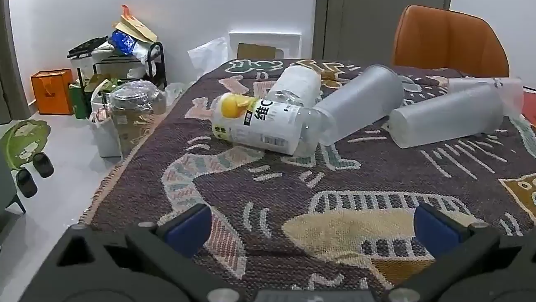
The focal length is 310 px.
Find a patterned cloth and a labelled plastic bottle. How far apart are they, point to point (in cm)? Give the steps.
Patterned cloth: at (325, 219), depth ~ 29.6 cm
Labelled plastic bottle: at (290, 129), depth ~ 35.7 cm
Offset in the image plane ~ 9.6 cm
Depth offset = 35.7 - 29.6 = 6.1 cm
Distance = sqrt(offset in the image plane**2 + depth offset**2) = sqrt(9.6**2 + 6.1**2) = 11.4 cm
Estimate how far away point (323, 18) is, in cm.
182.7
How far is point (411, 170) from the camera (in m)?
0.380
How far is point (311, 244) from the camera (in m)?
0.266
